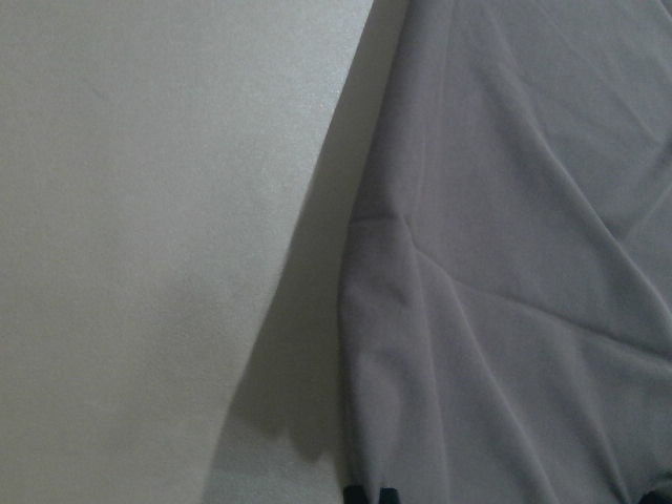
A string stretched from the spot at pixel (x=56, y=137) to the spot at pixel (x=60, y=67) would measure 2.2 centimetres.
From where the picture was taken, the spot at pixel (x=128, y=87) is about 16.3 centimetres away.
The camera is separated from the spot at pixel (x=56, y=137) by 15.1 centimetres.
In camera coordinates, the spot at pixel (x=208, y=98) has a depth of 17.7 centimetres.
